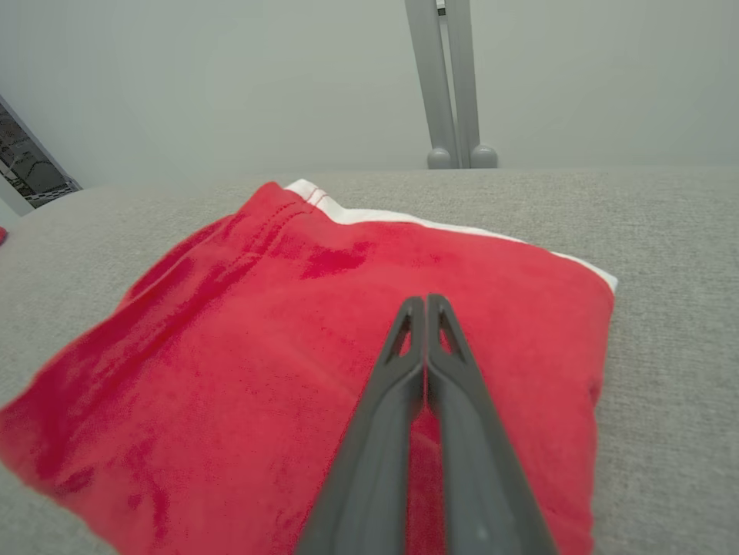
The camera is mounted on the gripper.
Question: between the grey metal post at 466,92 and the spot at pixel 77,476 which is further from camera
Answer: The grey metal post at 466,92.

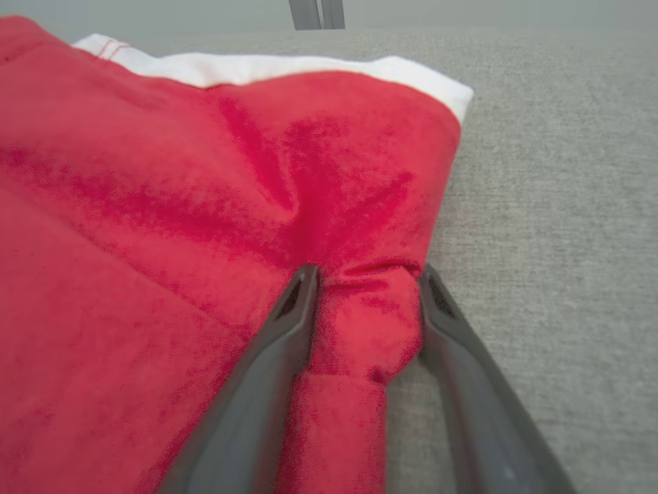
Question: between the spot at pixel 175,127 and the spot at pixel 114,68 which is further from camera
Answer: The spot at pixel 114,68.

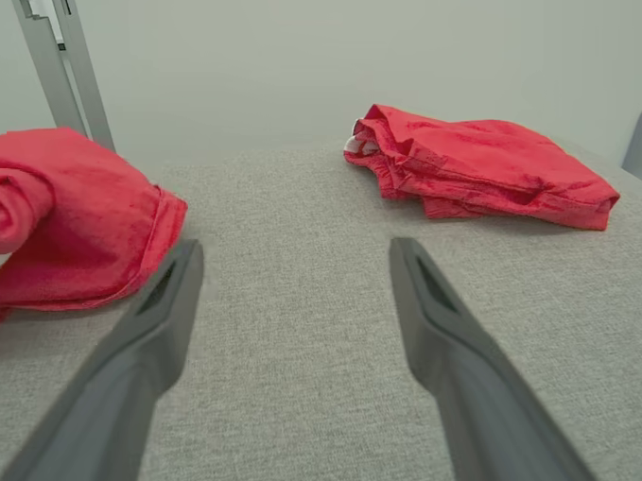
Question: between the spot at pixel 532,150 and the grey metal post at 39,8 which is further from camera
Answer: The grey metal post at 39,8.

